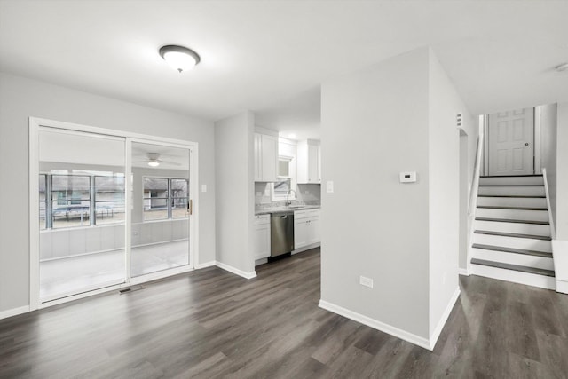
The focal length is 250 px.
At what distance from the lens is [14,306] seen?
107 inches

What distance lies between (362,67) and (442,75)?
0.79 metres

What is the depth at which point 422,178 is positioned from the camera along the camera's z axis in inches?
85.0

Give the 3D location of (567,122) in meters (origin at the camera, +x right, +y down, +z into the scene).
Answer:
(3.97, -0.94, 3.52)

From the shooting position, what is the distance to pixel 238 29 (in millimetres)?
1948

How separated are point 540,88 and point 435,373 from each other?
3413 millimetres

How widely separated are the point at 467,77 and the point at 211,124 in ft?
12.3

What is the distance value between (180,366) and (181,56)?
2.54m

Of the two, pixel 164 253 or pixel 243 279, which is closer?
pixel 243 279

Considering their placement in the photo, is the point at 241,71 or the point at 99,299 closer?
the point at 241,71

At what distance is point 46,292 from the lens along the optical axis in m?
3.17

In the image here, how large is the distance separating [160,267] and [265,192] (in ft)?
8.31

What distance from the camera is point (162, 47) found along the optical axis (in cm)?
218

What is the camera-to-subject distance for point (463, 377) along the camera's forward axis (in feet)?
5.94

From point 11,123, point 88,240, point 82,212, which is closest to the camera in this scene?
point 11,123

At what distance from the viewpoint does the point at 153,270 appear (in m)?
4.10

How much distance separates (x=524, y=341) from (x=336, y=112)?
8.97 feet

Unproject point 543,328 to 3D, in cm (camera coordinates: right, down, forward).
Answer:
(251, 135, 243)

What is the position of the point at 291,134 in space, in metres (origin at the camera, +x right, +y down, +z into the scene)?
(0.17, -1.22, 5.56)

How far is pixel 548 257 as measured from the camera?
3.55 meters

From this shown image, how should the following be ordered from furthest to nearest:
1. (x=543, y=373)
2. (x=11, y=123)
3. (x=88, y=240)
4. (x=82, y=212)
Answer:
(x=88, y=240), (x=82, y=212), (x=11, y=123), (x=543, y=373)

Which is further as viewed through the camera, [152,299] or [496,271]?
[496,271]

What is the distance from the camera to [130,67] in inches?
100
